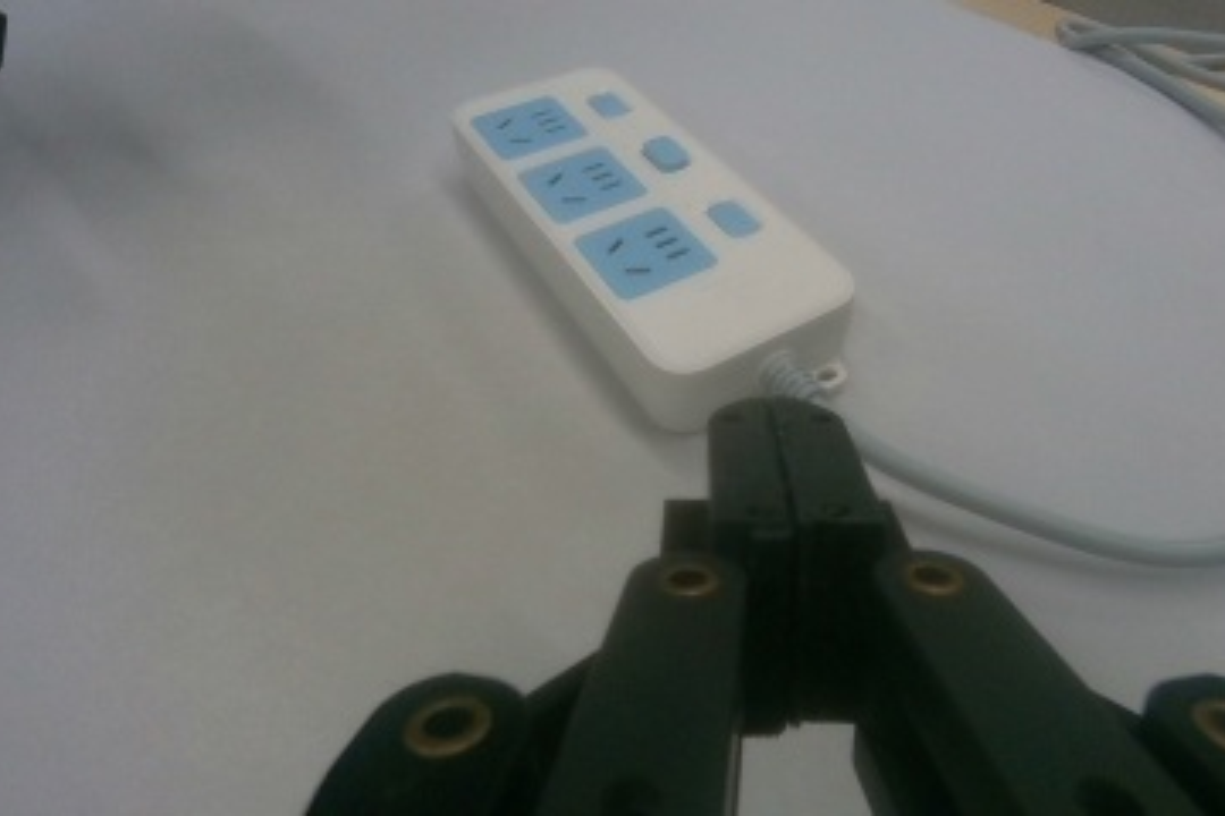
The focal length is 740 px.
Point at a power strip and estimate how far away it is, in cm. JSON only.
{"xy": [695, 283], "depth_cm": 22.0}
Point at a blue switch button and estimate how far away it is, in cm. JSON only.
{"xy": [665, 154], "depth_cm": 25.9}
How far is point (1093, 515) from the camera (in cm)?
20.9
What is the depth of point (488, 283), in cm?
26.2
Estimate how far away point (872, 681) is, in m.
0.076
